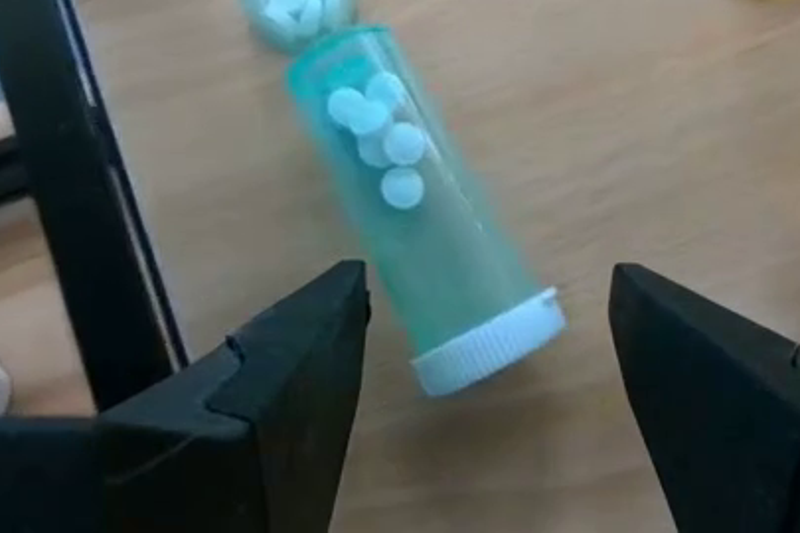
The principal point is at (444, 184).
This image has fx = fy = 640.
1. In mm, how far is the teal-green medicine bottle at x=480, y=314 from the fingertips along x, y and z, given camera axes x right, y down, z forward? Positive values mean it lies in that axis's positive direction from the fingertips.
(-4, 2, -5)
